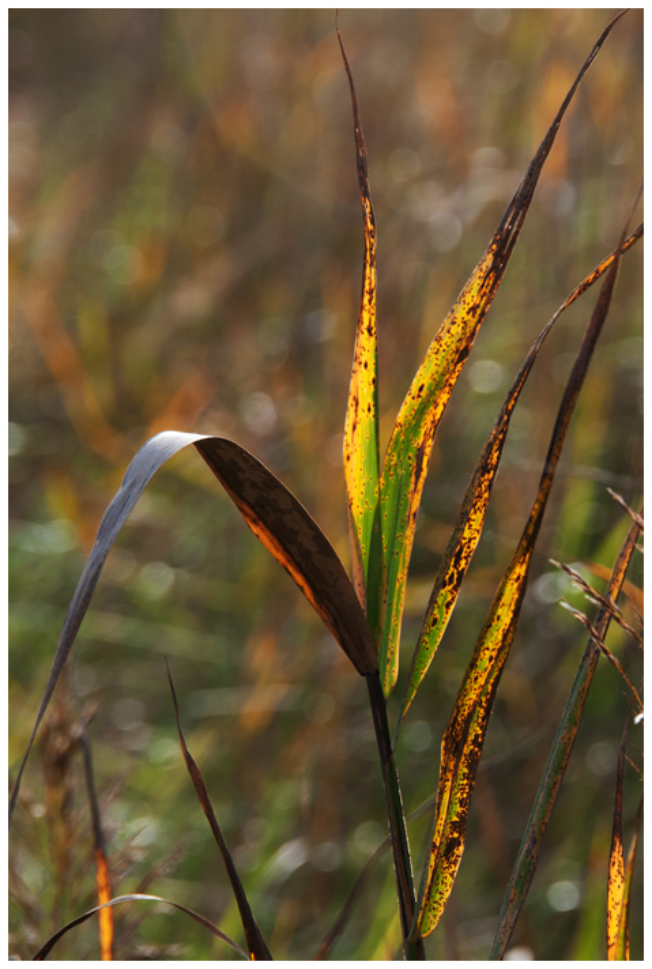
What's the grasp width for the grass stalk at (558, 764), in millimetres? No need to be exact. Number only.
9
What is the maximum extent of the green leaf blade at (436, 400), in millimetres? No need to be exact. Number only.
324
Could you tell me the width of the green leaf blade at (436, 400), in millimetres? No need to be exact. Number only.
17
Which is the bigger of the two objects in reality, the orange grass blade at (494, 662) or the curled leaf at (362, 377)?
orange grass blade
